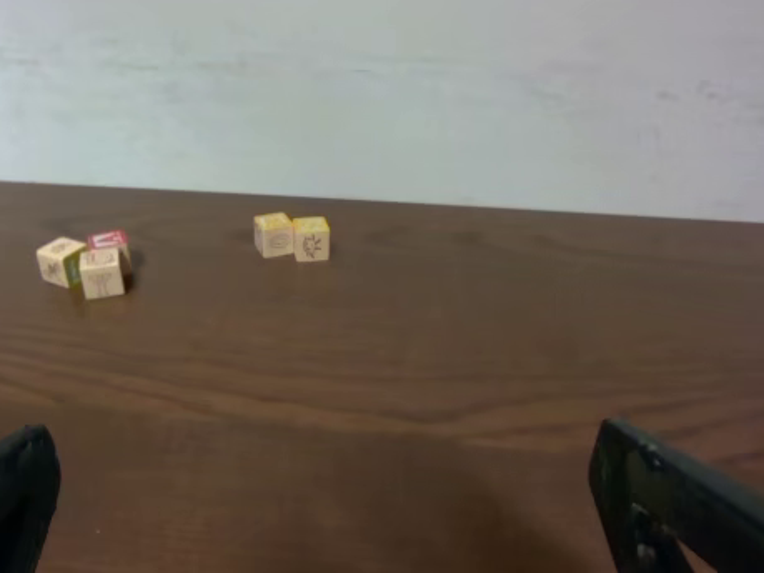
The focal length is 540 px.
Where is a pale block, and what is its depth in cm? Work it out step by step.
Position in the image: (272, 224)
Edges: (272, 214), (272, 255)
Apparent size = 255 − 214 = 41 px
Real size ≈ 3.8 cm
Depth = focal length × real size / apparent size = 540 × 3.8 / 41 = 50.0 cm
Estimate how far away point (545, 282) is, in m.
0.47
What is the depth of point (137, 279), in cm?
45.9
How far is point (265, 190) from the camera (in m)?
0.61
